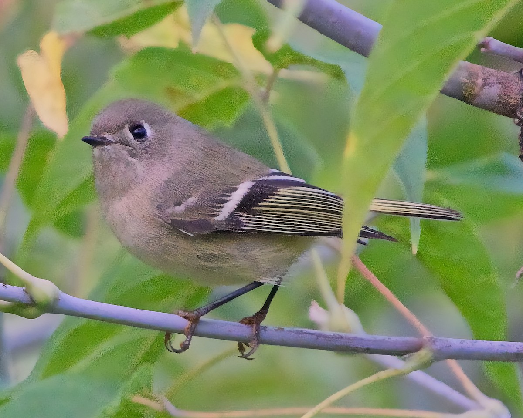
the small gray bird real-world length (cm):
9.4
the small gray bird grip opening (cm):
5.2
